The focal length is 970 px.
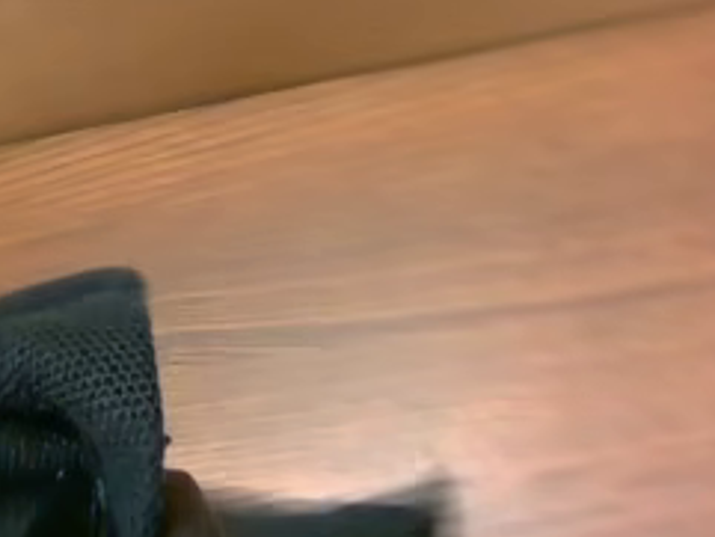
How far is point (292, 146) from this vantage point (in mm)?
614

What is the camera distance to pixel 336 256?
0.58 meters

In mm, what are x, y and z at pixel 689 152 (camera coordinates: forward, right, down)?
(599, 182, -68)

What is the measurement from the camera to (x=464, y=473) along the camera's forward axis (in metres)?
0.53

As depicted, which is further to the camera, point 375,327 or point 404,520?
point 375,327

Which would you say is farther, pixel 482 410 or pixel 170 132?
pixel 170 132

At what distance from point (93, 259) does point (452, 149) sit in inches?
9.04

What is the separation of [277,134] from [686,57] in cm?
24.6

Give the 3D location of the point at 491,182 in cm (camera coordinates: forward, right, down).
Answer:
(59.7, 7.4, -5.2)

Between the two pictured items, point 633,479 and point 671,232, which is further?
point 671,232

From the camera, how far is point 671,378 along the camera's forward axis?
54.9 centimetres

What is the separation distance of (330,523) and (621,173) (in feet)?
0.85

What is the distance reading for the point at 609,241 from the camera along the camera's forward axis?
0.58 m

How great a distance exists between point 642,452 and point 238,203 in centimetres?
25.4

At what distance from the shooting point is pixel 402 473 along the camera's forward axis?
53.4 cm

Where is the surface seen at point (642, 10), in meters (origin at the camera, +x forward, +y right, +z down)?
(0.630, 0.169, -0.159)

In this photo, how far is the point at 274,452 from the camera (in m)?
0.54

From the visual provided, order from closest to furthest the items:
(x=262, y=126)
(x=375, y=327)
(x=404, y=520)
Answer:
(x=404, y=520)
(x=375, y=327)
(x=262, y=126)

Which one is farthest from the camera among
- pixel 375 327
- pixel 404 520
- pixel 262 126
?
pixel 262 126

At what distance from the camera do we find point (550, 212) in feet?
1.93

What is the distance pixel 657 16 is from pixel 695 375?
0.23 m

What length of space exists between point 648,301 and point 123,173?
12.32 inches

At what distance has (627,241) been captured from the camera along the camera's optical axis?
1.902 ft
